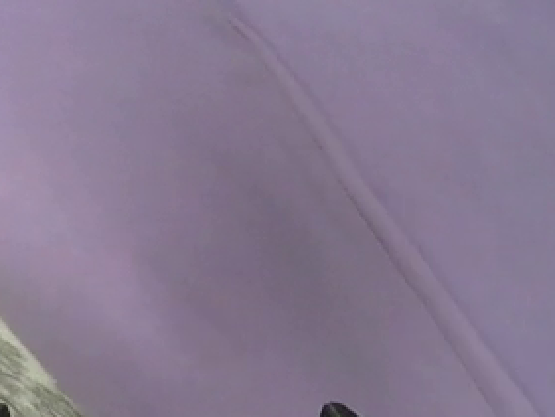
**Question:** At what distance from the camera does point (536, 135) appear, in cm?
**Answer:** 22.0 cm

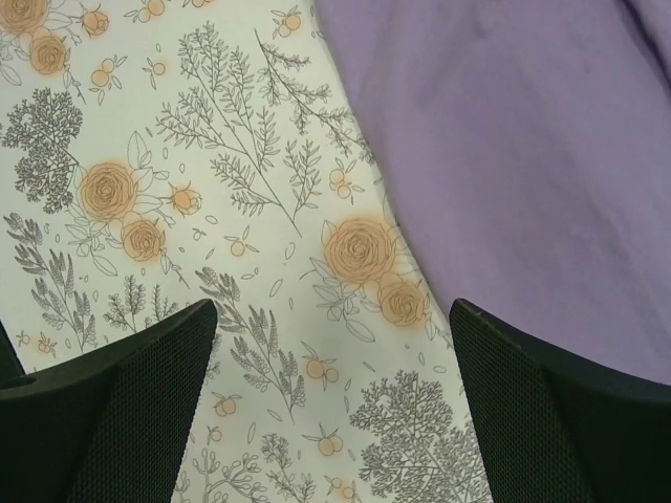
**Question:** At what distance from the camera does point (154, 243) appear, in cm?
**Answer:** 26.6 cm

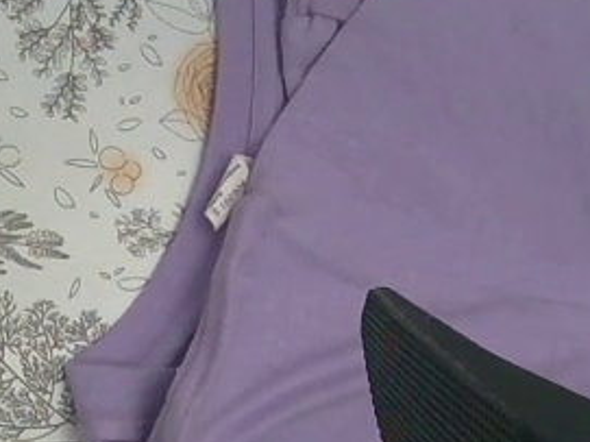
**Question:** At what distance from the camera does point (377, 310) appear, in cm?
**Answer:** 14.4 cm

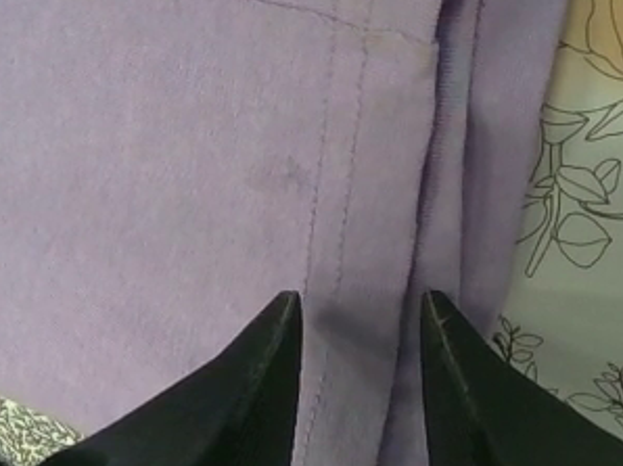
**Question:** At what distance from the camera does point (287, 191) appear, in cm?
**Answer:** 15.5 cm

